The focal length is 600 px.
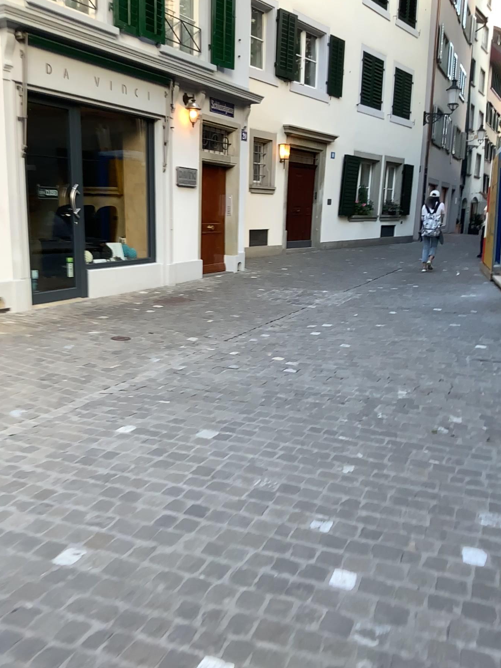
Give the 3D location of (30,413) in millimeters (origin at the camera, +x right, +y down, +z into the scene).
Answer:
(-1362, 496, 3734)

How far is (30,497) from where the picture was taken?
2704 mm

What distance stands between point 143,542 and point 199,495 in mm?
423

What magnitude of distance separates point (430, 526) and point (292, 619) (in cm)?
79

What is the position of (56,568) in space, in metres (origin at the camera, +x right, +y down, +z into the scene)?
(-0.70, 0.84, 2.17)

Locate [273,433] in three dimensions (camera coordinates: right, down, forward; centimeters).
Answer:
(13, 57, 344)

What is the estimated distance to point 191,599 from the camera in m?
2.01

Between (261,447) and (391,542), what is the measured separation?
107cm

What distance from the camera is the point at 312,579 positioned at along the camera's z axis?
6.89 feet

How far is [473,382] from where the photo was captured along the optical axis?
439 centimetres

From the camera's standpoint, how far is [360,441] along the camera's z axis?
3.31 m

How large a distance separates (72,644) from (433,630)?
1.09 m

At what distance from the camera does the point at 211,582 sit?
209 cm

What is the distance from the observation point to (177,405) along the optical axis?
12.9 ft

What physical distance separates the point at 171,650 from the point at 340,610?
55 cm

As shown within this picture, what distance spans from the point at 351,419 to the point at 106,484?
61.1 inches

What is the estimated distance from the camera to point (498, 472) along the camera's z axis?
9.50ft

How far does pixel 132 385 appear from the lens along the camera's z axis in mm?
4329
